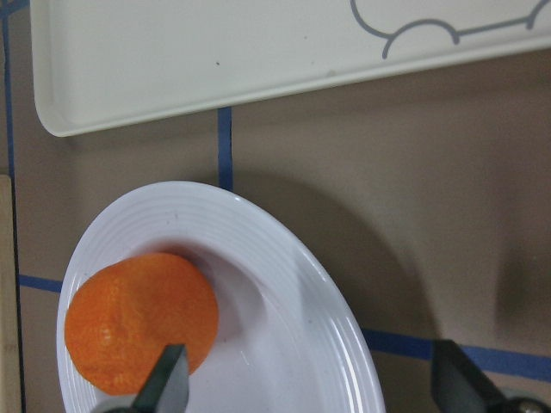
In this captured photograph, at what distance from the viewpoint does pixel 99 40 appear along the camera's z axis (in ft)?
0.897

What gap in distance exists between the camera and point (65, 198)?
0.307 meters

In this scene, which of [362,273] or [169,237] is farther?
[169,237]

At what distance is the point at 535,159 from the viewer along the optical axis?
0.497ft

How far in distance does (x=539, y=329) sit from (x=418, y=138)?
0.293 ft

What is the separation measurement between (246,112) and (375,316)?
12.4 centimetres

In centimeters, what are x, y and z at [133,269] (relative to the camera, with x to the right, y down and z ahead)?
(-7.1, 3.2, 19.2)

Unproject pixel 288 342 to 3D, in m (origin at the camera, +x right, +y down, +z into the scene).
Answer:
(0.004, 0.070, 0.200)

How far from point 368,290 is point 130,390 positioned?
0.393ft

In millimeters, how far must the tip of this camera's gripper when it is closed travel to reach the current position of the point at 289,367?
49

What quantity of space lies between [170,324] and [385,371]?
0.335ft

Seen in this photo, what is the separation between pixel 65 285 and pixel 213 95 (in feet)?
0.507

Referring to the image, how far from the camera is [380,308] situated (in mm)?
185

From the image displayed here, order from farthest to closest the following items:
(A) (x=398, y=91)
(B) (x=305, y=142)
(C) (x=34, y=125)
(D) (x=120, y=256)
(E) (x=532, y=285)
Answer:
(C) (x=34, y=125) → (D) (x=120, y=256) → (B) (x=305, y=142) → (A) (x=398, y=91) → (E) (x=532, y=285)

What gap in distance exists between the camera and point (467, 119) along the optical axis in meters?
0.162

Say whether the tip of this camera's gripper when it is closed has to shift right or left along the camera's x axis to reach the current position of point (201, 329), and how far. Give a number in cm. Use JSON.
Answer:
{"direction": "left", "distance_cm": 5.0}

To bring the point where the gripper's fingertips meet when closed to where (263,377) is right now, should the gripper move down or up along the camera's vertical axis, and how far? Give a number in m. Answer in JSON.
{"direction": "down", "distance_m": 0.033}

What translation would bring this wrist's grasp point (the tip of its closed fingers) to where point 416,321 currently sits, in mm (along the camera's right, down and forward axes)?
(50, -8, 17)

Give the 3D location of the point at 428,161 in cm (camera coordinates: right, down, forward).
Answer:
(6.3, -1.8, 17.1)

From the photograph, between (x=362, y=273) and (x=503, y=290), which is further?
(x=362, y=273)

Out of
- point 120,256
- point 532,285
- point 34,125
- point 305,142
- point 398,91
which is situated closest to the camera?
point 532,285

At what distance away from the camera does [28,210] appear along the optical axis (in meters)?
0.335

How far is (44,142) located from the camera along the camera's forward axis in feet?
1.042

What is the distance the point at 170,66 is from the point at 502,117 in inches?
7.19

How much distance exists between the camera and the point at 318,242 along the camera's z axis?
0.653ft

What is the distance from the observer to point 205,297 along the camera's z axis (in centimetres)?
20.9

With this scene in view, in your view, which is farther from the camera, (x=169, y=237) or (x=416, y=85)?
(x=169, y=237)
